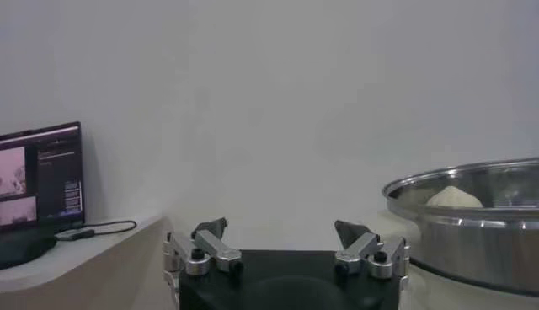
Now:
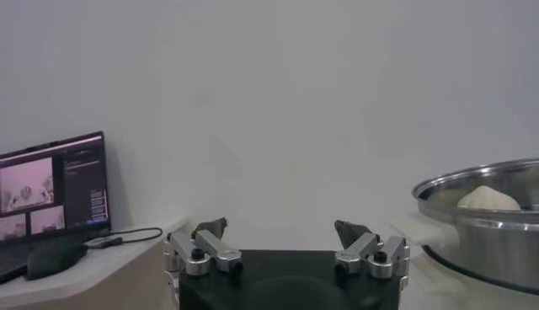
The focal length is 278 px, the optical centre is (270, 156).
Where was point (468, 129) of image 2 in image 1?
[443, 132]
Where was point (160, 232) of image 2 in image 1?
[134, 225]
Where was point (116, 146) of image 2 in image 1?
[94, 137]
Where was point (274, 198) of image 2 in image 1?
[252, 194]
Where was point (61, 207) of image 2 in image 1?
[33, 198]
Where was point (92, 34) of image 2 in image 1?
[71, 22]
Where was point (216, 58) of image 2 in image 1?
[199, 52]
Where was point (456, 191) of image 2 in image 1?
[424, 191]
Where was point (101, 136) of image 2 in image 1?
[78, 126]
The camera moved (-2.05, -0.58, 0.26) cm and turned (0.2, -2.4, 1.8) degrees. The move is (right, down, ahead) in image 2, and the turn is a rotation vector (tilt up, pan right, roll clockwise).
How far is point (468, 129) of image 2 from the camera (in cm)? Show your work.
Same point in image 1: (443, 132)
Lens distortion: small
Corrected for the turn = (443, 132) rotated by (-0.2, 2.4, -1.8) degrees = (459, 127)
Shift in x = 459 - 468 = -9 px, too small to triangulate
Depth by eye: about 60.4 cm
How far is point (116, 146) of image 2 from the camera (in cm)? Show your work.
Same point in image 1: (94, 137)
Lens distortion: small
Corrected for the turn = (94, 137) rotated by (-0.2, 2.4, -1.8) degrees = (109, 144)
Shift in x = 109 - 116 = -7 px, too small to triangulate
Depth by eye: about 72.7 cm
